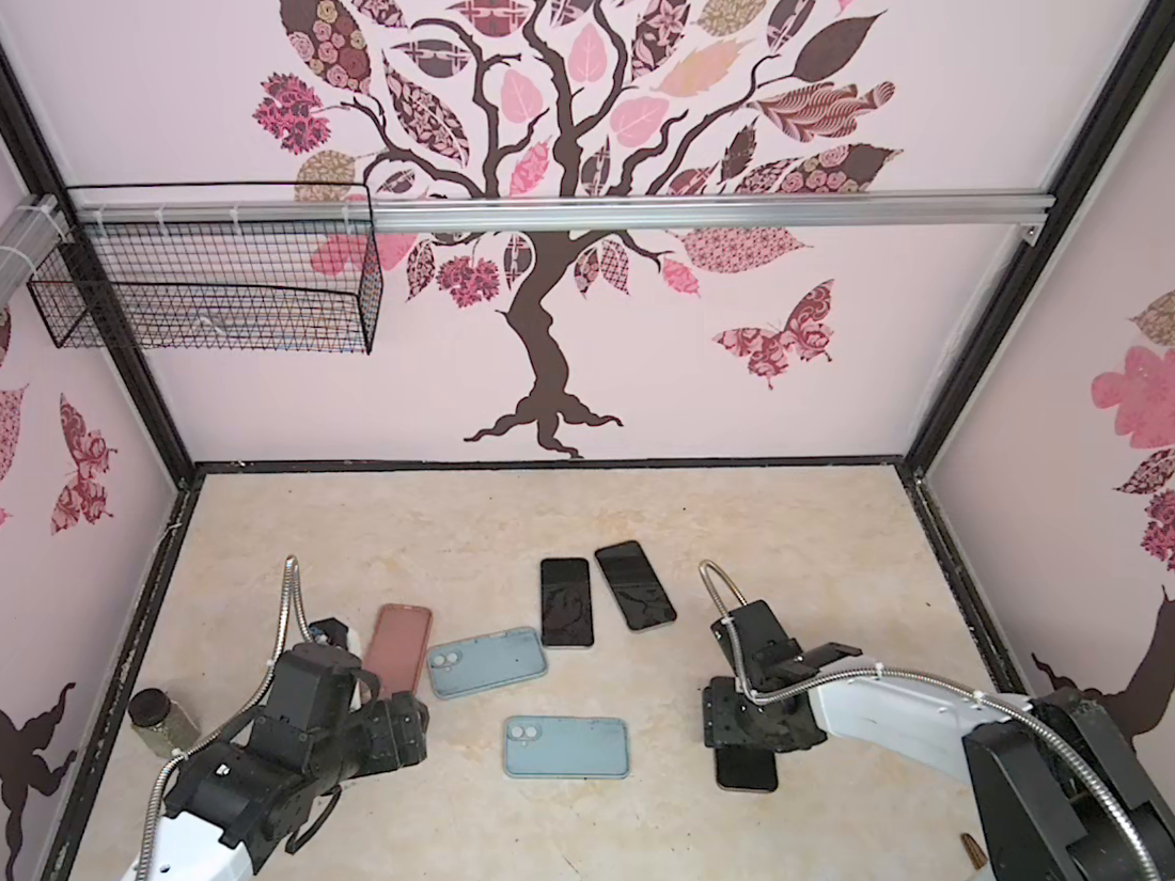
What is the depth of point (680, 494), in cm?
120.5
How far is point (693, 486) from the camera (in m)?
1.215
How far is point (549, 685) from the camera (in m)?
0.986
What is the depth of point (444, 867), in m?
0.850
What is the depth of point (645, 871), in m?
0.849
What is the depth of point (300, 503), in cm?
118.8
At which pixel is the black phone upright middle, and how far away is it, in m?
(564, 583), 1.092 m
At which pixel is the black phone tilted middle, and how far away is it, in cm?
(631, 578), 108.3 cm
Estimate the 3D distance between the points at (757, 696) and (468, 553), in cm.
53.3
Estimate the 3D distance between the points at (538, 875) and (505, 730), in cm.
17.1
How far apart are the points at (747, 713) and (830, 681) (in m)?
0.181
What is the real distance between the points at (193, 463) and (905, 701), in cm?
109.2
